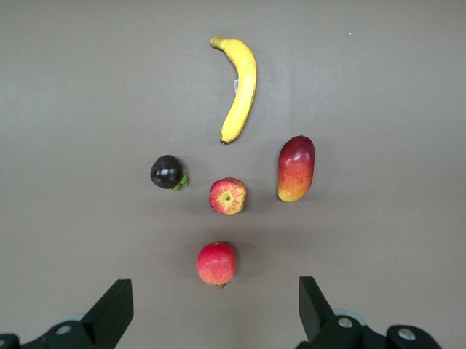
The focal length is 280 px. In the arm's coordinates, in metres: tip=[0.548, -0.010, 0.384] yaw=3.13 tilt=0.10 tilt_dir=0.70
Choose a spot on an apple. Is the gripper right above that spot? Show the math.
Apple: pixel (228, 196)
Where the gripper would land: (245, 178)
Offset right in the image ~ -0.028 m
Offset up in the image ~ -0.023 m
Image right, in the arm's axes = (cos(yaw), sin(yaw)) = (cos(3.13), sin(3.13)) = (-1.000, 0.012)
Image up, in the arm's axes = (-sin(yaw), cos(yaw)) = (-0.012, -1.000)
Move = offset right * image right + offset up * image up = -0.028 * (-1.000, 0.012) + (-0.023) * (-0.012, -1.000) = (0.028, 0.023) m
Goal = tip + move = (0.548, -0.010) + (0.028, 0.023) = (0.576, 0.013) m
Distance to move = sqrt(0.028**2 + 0.023**2) = 0.036 m
Lined up (within 0.02 m)? 0.036 >= 0.02, so no
